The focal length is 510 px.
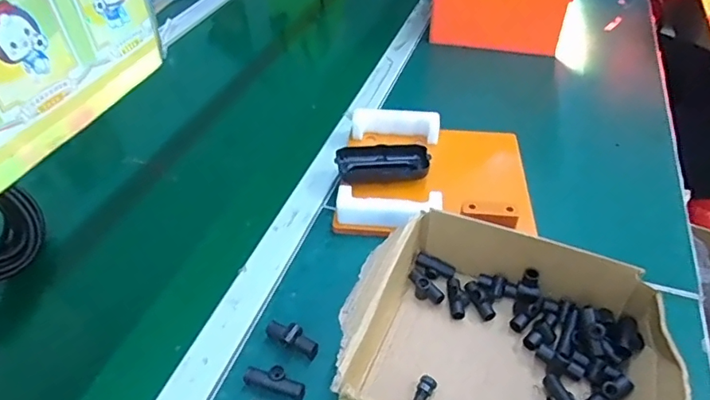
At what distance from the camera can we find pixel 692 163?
957mm

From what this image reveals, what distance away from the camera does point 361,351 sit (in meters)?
0.45

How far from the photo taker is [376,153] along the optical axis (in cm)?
63.5

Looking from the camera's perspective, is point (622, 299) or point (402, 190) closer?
point (622, 299)

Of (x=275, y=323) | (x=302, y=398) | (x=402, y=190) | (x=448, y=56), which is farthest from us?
(x=448, y=56)

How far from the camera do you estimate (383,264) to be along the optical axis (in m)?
0.44

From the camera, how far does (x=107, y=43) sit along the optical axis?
0.963 ft

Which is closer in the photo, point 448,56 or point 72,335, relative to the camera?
point 72,335

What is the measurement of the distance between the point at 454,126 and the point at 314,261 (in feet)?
0.98

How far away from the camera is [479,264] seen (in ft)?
1.67

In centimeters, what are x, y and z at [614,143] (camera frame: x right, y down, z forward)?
(35.0, -7.6, 68.4)

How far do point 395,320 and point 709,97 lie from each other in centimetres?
82.2

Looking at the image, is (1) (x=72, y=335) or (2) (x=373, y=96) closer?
(1) (x=72, y=335)

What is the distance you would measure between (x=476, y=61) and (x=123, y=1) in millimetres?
654

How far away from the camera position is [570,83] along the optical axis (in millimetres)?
803

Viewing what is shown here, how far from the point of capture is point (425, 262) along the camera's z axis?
0.52 metres

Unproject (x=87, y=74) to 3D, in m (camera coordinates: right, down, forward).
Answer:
(-0.151, -0.071, 0.284)

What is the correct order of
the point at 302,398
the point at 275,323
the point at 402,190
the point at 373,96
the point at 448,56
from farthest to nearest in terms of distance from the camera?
1. the point at 448,56
2. the point at 373,96
3. the point at 402,190
4. the point at 275,323
5. the point at 302,398

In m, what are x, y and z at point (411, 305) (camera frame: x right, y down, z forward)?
(0.055, 0.103, 0.496)

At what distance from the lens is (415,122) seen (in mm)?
667

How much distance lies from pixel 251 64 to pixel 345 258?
92.5 cm

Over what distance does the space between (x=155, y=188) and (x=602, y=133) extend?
61.1 cm

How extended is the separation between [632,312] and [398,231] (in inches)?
8.66
